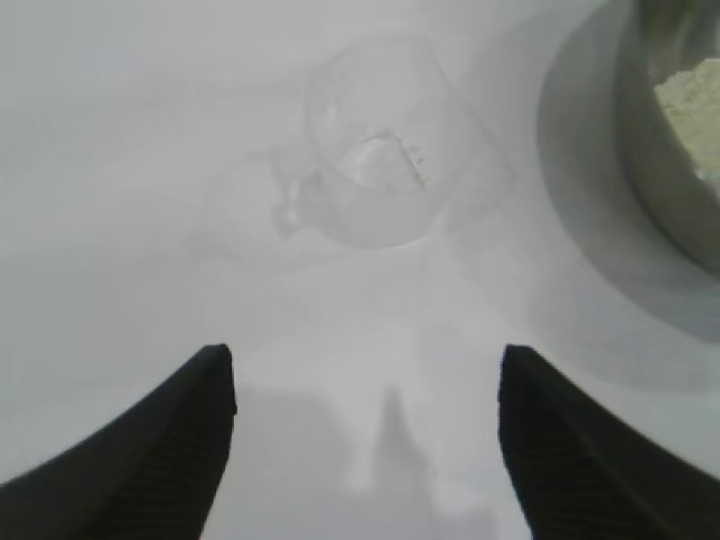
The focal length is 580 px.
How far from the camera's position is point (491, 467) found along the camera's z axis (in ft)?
0.846

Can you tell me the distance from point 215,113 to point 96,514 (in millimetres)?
263

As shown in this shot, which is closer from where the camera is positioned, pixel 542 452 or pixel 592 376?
pixel 542 452

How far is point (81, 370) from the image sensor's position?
10.42 inches

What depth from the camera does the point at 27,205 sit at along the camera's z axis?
28.6 cm

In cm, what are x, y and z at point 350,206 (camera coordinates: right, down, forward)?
(-0.9, -2.4, 29.0)

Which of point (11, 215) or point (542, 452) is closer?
point (542, 452)

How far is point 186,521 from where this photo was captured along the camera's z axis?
3.80 inches

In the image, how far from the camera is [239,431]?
25.9cm

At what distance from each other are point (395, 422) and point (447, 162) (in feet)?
0.431

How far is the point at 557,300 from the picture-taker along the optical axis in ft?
0.918

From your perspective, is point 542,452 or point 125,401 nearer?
point 542,452

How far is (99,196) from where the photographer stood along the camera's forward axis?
0.287m

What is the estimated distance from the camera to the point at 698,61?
0.315 meters

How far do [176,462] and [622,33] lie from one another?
320 mm

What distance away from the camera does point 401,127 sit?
0.303 meters

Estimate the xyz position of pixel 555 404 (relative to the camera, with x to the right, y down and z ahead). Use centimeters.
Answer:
(3.1, 2.4, 9.5)

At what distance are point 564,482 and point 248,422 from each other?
19.4cm

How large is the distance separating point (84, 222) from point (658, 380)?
282 mm

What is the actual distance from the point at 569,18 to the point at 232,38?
186mm

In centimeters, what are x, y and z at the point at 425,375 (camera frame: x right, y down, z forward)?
(2.7, 5.6, 26.9)
